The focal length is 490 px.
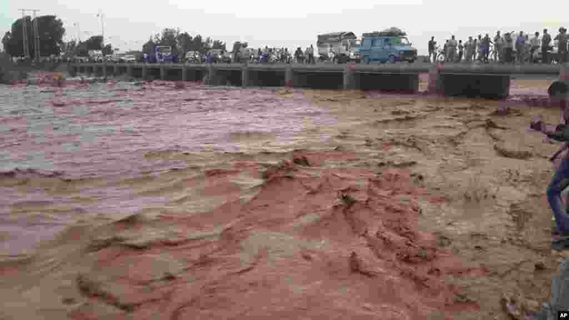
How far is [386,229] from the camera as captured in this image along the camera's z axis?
5.68 meters

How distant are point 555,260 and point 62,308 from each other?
4.51 metres

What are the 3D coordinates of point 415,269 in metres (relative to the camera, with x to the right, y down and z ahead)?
(1.23, 1.03, 4.57)

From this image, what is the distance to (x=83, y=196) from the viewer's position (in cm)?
717

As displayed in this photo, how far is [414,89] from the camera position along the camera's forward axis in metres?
29.0

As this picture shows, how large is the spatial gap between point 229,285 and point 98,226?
2342 millimetres

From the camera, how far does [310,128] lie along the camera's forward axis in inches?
587

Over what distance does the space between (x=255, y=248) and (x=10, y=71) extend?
49.7 m

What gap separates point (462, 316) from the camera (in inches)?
147

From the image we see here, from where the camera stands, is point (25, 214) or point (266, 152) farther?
point (266, 152)

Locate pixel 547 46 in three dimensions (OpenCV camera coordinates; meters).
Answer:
(11.31, -4.86, 21.03)

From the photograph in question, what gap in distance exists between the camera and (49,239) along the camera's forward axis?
5520 mm

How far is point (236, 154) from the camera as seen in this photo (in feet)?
34.2

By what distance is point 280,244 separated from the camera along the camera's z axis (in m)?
5.18

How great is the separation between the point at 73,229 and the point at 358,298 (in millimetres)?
3573

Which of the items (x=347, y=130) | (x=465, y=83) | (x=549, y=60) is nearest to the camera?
(x=347, y=130)

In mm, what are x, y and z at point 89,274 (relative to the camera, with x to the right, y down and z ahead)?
(-1821, 1065, 4562)

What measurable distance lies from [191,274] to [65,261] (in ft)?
4.52

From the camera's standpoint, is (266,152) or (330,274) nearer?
(330,274)

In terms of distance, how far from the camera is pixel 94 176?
27.3ft

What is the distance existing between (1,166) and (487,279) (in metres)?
8.67

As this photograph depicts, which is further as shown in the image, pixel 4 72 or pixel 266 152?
pixel 4 72

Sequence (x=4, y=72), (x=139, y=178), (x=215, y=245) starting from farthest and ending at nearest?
(x=4, y=72) > (x=139, y=178) > (x=215, y=245)
